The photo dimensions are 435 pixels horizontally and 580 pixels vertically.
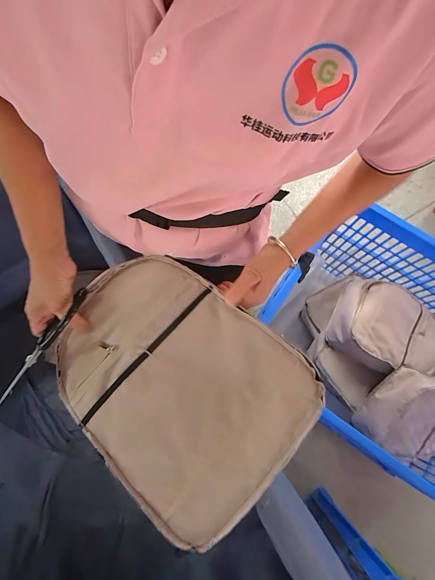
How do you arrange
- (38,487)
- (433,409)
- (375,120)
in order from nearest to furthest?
(375,120)
(433,409)
(38,487)

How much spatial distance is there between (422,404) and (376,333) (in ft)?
0.750

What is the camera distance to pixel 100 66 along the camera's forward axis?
0.174 m

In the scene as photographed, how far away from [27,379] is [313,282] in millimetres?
1253

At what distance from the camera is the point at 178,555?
97.5 cm

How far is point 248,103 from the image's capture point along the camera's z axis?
0.199 m

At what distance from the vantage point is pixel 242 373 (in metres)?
0.405

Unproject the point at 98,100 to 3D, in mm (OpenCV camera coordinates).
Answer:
(-82, -130, 194)

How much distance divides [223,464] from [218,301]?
0.718ft

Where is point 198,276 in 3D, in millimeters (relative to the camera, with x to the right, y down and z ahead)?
(-30, -21, 442)

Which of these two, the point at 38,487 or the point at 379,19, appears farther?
the point at 38,487

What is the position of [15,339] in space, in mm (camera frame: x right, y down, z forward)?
(-857, 209, 1201)

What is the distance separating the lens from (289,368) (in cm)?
39.2

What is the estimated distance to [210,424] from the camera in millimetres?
386

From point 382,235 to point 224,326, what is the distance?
0.764 metres

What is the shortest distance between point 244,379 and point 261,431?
0.227 ft

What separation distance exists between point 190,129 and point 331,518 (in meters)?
1.087

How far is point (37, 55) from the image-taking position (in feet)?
0.567

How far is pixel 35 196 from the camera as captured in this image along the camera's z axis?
1.211 ft

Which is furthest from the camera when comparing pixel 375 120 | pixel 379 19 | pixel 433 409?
pixel 433 409

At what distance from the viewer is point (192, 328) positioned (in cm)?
42.0

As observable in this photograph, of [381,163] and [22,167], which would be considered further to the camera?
[22,167]

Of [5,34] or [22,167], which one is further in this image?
[22,167]
